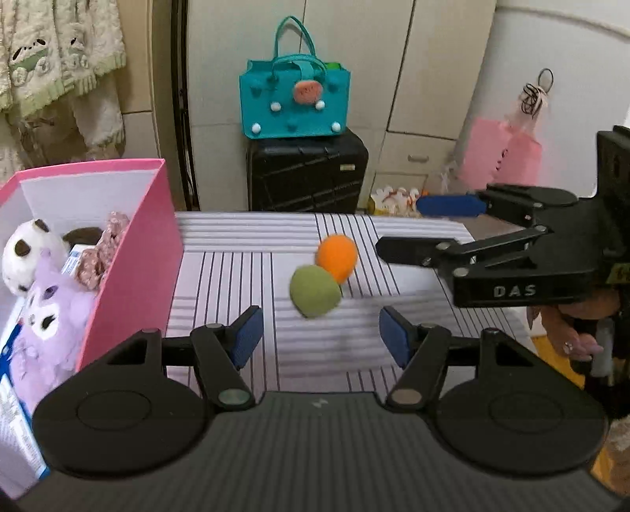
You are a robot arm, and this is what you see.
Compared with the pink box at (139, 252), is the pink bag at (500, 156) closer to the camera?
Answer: nope
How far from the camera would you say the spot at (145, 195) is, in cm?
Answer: About 17.1 centimetres from the camera.
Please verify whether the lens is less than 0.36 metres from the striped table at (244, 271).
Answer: yep
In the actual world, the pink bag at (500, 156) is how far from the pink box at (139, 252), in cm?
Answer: Somewhere around 94.1 centimetres.
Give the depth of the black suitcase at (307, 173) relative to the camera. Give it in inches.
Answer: 31.5 inches, roughly.
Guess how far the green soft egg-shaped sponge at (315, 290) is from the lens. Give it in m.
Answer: Estimated at 0.238 metres.
